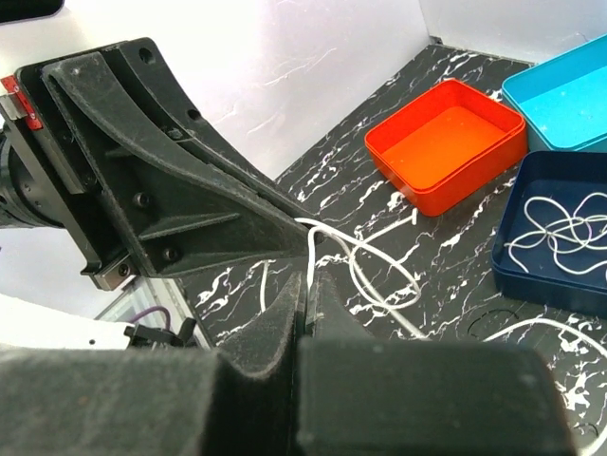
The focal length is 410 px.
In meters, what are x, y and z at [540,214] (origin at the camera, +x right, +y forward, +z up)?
(0.303, 0.504, 0.018)

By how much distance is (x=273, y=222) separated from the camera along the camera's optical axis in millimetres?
176

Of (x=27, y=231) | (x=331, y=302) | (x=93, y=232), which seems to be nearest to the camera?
(x=331, y=302)

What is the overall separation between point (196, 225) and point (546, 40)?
72.7 cm

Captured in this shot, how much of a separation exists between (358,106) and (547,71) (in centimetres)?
35.4

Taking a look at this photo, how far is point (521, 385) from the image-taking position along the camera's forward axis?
3.1 cm

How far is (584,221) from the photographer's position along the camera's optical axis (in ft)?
1.536

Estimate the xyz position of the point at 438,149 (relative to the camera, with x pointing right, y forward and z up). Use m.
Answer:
(0.221, 0.658, 0.128)

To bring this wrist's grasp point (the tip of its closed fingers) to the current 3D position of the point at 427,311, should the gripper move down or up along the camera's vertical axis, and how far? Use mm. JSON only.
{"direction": "down", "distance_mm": 85}

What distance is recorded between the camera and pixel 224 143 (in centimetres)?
19.5

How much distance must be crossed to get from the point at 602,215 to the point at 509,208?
0.099 meters

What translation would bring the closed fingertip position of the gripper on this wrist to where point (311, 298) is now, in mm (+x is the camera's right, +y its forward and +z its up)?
(0, -35, 0)

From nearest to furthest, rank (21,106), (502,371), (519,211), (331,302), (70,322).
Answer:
(502,371) → (331,302) → (21,106) → (70,322) → (519,211)

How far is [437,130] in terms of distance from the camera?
26.95 inches

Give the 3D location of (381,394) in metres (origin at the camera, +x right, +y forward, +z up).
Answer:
(0.006, 0.031, -0.013)

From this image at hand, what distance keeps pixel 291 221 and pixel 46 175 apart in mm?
101

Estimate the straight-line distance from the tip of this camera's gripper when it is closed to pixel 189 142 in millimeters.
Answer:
88

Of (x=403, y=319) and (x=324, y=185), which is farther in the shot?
(x=324, y=185)

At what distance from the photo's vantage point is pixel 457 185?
55.8 cm

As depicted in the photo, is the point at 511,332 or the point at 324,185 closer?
the point at 511,332

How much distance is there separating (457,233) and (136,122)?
0.474 m

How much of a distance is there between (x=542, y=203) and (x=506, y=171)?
80mm

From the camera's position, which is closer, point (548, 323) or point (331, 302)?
point (331, 302)

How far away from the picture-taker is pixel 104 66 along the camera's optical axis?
6.67 inches

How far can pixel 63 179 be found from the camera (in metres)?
0.177

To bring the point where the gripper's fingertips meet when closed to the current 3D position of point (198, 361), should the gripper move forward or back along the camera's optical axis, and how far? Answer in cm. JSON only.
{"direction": "back", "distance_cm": 11.3}

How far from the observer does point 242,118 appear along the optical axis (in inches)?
30.49
